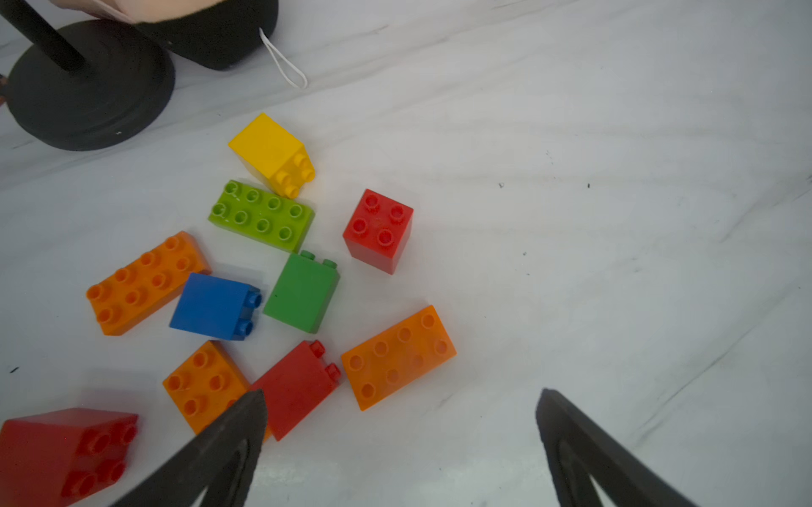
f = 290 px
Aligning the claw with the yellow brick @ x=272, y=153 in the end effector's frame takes 8.3 cm left and 5.6 cm up.
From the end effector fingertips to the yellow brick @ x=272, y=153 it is 16.0 cm.
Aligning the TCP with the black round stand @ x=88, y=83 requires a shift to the left.
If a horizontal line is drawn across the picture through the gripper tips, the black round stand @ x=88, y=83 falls above it.
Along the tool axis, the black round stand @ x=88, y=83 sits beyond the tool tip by 17.6 cm.
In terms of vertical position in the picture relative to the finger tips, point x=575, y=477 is further down.
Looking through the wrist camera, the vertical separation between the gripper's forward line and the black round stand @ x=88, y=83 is 9.4 cm up.
